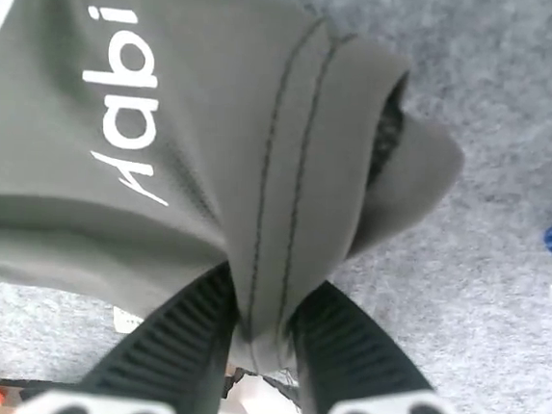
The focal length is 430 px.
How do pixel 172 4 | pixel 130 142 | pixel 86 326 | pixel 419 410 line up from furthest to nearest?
pixel 86 326
pixel 130 142
pixel 172 4
pixel 419 410

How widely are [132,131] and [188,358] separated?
69 millimetres

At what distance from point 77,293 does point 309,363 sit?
13.8 centimetres

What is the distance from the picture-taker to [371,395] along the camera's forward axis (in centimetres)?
8.2

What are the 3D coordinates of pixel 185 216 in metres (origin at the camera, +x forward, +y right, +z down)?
(0.150, -0.031, 0.003)

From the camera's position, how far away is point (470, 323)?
0.19 m

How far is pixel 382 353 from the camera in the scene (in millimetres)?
92

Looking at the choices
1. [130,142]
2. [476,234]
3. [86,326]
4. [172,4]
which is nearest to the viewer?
[172,4]

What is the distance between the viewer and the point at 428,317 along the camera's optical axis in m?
0.19

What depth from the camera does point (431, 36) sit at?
109mm

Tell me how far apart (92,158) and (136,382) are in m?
0.08

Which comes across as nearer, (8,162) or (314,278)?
(314,278)

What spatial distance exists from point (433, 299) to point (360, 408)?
0.12 metres

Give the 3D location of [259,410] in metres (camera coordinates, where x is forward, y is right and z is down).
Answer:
(0.250, -0.009, 0.115)

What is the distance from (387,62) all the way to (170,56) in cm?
5.6

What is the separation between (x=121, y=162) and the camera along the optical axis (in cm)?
13.7

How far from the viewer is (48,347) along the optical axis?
25.7 centimetres

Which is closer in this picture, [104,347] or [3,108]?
[3,108]

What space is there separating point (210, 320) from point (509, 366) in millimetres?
169

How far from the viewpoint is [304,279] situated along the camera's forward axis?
0.12 metres

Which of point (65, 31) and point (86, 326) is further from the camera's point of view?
point (86, 326)

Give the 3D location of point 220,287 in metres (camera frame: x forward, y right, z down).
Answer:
(0.117, -0.015, 0.021)

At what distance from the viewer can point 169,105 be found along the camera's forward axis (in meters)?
0.12
